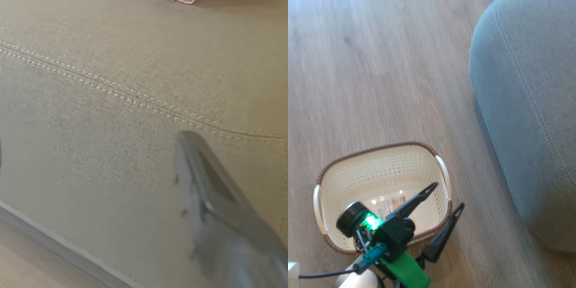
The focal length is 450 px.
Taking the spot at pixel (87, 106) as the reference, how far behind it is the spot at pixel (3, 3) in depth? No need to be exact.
69 mm.

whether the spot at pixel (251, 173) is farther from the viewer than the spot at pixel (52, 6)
No.

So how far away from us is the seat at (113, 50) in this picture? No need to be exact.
422 mm.

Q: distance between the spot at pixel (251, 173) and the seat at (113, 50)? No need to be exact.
168 mm.

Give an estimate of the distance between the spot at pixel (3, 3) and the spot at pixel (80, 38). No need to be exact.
123 mm.

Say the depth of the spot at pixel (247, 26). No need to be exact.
455 mm.

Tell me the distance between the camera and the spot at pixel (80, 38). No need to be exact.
434 mm.

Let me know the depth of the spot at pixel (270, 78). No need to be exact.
404 mm.

